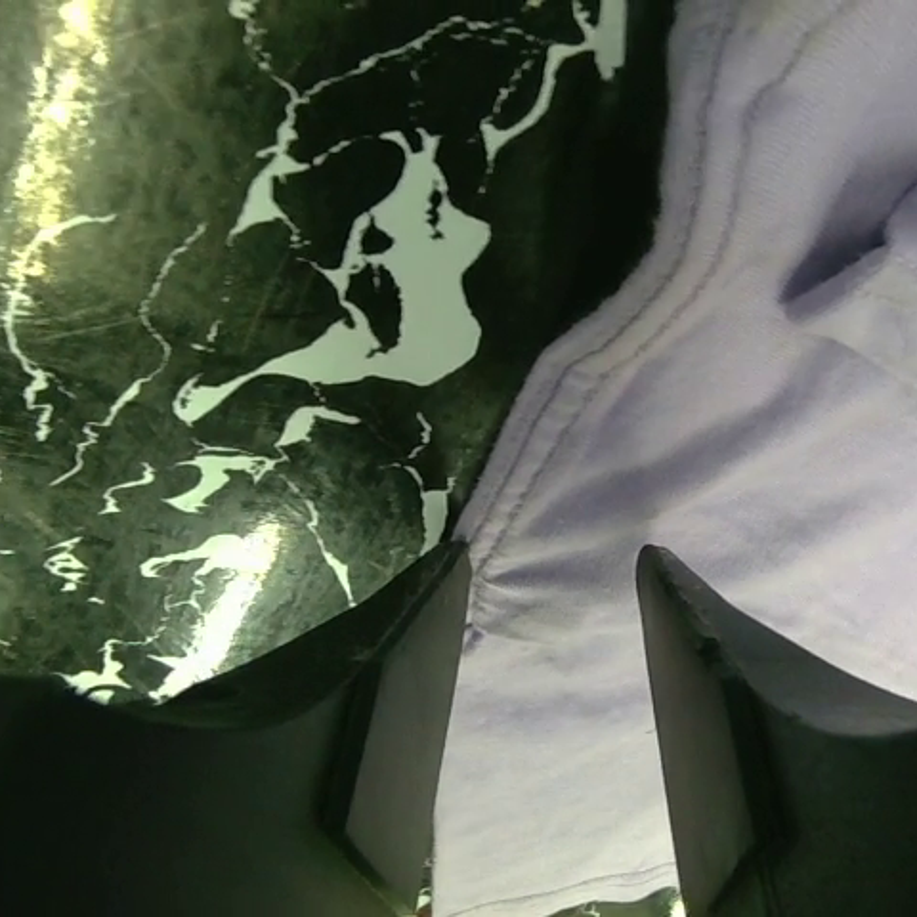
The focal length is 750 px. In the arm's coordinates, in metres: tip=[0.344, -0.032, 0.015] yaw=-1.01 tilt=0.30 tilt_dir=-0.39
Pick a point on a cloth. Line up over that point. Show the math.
Cloth: at (870, 386)
Where the gripper would land: (543, 552)
Gap right in the picture ≈ 0.060 m
Gap up in the picture ≈ 0.035 m
Picture right, in the arm's axes = (cos(yaw), sin(yaw)) = (cos(-1.01), sin(-1.01)) = (0.532, -0.847)
Picture up, in the arm's axes = (-sin(yaw), cos(yaw)) = (0.847, 0.532)
Move = gap right · picture right + gap up · picture up = 0.060 · (0.532, -0.847) + 0.035 · (0.847, 0.532) = (0.062, -0.032) m
Goal = tip + move = (0.344, -0.032) + (0.062, -0.032) = (0.406, -0.064) m
Length of the move = √(0.062² + (-0.032)²) = 0.070 m
Lined up to begin with (within 0.02 m)? 0.070 ≥ 0.02, so no
